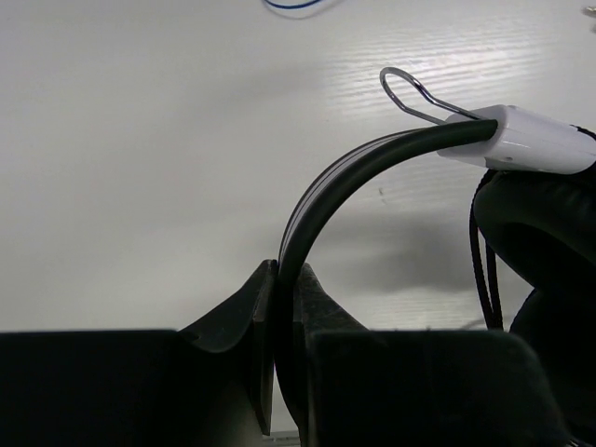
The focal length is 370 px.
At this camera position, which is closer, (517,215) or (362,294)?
(517,215)

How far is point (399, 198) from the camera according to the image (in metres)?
0.27

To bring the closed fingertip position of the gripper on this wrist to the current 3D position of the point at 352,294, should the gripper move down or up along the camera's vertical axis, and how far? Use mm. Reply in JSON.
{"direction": "down", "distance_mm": 35}

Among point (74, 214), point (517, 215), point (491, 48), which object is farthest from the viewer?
point (74, 214)

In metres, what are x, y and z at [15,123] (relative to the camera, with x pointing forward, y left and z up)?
(0.284, 0.225, 0.083)

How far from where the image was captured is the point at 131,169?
283 millimetres

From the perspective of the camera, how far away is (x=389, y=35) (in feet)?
0.86

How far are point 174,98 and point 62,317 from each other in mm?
201

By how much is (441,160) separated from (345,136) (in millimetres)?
73

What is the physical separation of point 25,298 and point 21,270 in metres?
0.02

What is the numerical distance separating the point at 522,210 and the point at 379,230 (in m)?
0.14

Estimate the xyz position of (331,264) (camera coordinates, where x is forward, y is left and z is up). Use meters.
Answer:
(0.282, -0.023, -0.027)

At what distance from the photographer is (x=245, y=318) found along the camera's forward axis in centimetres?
8.7

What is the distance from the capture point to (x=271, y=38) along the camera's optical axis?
0.27 m

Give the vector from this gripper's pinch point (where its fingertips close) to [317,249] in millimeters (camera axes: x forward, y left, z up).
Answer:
(132, -18, 1)

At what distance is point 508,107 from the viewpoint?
114mm

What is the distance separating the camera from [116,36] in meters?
0.27

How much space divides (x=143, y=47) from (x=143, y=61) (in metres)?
0.01

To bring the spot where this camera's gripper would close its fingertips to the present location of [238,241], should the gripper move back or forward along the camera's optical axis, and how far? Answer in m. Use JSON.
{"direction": "forward", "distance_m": 0.135}

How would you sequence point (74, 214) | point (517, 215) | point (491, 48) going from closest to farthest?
point (517, 215)
point (491, 48)
point (74, 214)

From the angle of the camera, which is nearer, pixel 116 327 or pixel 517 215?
pixel 517 215

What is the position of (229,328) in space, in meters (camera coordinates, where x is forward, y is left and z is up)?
(0.081, 0.016, -0.022)

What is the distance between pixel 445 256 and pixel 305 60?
18.0cm

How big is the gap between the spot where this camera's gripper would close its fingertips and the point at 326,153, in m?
0.15

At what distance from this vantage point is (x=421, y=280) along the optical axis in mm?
279

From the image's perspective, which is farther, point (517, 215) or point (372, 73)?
point (372, 73)

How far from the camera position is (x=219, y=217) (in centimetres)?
28.3
